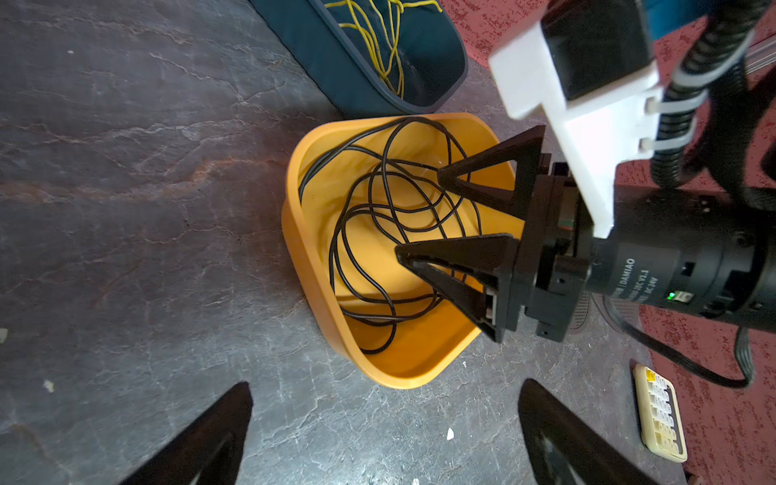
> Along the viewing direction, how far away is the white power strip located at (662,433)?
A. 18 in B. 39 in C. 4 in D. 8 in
A
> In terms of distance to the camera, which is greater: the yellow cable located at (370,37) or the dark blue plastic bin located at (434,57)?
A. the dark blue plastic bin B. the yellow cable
A
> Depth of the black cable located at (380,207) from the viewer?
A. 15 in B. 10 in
B
